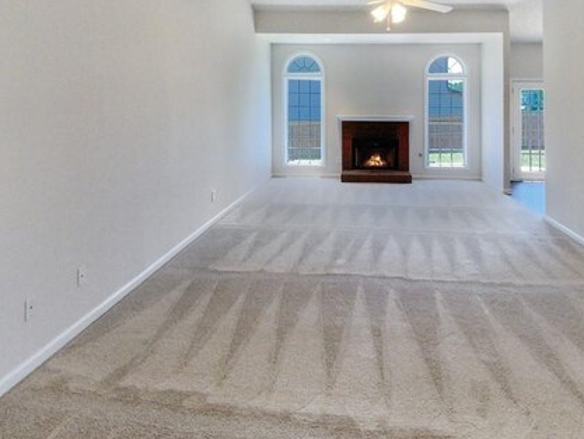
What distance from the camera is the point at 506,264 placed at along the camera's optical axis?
3.35 metres

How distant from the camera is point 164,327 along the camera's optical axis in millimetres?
2593

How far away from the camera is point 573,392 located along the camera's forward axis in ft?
5.73

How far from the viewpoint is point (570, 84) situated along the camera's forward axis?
393cm

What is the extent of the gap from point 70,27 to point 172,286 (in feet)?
5.57

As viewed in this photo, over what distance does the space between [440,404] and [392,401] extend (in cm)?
19

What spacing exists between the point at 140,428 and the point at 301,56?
848 centimetres

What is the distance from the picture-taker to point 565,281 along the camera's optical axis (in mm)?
2943

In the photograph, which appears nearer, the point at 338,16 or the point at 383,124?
the point at 338,16

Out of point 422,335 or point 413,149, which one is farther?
point 413,149

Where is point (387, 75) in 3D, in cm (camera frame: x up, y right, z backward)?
(299, 198, -883)

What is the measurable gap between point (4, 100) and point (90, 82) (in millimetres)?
709

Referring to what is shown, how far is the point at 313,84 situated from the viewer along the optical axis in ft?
30.2

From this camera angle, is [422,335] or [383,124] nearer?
[422,335]

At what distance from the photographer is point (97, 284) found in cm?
276

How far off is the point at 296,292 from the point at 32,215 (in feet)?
5.03

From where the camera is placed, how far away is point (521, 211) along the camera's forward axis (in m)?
5.43

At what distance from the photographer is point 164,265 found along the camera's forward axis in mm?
3660

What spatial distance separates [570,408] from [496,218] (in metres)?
3.74

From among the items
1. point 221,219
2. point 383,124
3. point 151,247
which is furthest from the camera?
point 383,124

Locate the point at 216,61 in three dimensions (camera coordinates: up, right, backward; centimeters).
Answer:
(185, -86, -519)

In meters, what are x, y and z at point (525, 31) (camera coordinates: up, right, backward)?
(3.69, 4.60, -8.02)

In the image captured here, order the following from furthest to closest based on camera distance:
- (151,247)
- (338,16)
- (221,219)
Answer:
(338,16), (221,219), (151,247)
